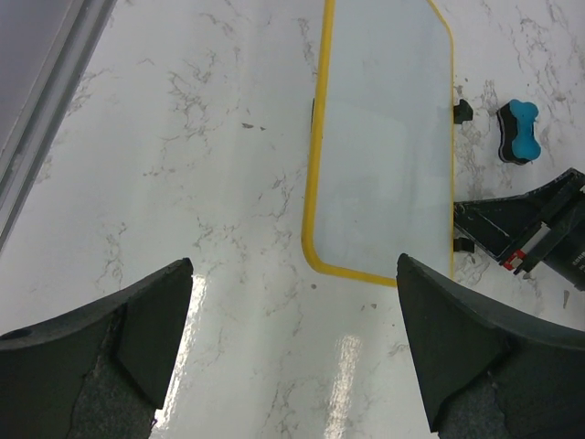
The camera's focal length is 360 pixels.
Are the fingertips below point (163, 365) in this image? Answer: no
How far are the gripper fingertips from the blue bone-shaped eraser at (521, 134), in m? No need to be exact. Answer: 0.37 meters
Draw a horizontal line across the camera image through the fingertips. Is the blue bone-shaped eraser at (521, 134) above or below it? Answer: above
